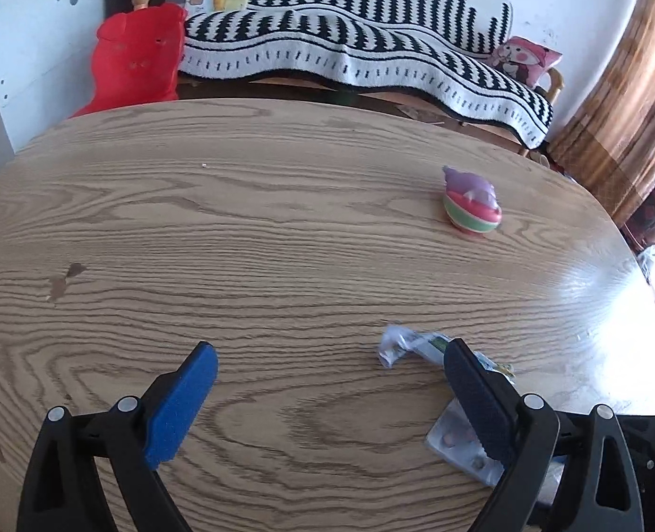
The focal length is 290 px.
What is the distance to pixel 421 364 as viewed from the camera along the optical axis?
0.571ft

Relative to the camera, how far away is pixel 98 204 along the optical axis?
0.646 feet

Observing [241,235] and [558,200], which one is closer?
[241,235]

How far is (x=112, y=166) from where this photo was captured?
227 mm

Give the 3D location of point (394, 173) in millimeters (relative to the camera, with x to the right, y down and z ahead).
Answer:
(70, -95, 285)

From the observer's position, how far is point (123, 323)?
15.0 cm

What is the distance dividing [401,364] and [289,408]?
74 millimetres

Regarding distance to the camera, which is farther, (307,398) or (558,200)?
(558,200)

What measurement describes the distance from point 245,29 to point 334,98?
0.380 meters

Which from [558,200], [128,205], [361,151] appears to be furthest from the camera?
[558,200]

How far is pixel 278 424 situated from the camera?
0.139 m

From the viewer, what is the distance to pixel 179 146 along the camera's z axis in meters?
0.256

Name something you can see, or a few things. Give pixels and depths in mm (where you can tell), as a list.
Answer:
- small pink-and-green toy (471, 202): 228 mm
- white cabinet (29, 55)
- black-and-white patterned throw (355, 46): 688 mm
- pink cartoon cushion (528, 58): 766 mm
- round wood-grain table (280, 249): 206 mm

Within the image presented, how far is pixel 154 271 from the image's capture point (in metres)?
0.176

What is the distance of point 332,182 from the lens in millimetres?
258

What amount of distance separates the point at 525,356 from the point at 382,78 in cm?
87.8

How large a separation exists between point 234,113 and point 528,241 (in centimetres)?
37.9

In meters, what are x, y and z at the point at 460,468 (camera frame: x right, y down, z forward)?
(0.083, 0.127, 0.135)
